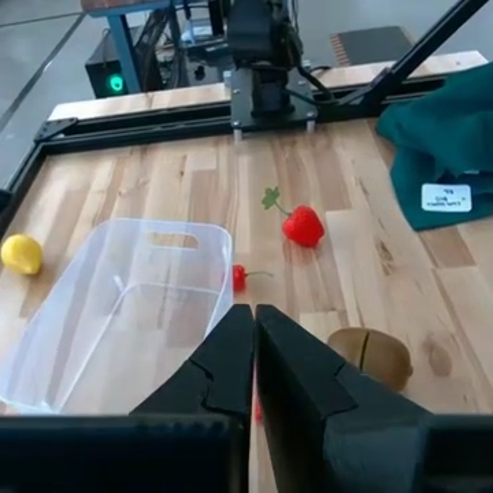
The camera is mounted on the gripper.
**Question:** Scanning the image like a line of English text, which would you come to first, the red strawberry @ (303, 226) or the yellow lemon? Return JSON.
**Answer:** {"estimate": "the yellow lemon"}

**Question:** To set a cup at the far left of the pair in the image, next to which object should it go, the yellow lemon or the red strawberry @ (303, 226)? Return JSON.
**Answer:** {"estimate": "the yellow lemon"}

**Question:** Which way should the brown kiwi be pushed to move it toward the nearest side edge of the photo, left or right? Return JSON.
**Answer:** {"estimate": "right"}

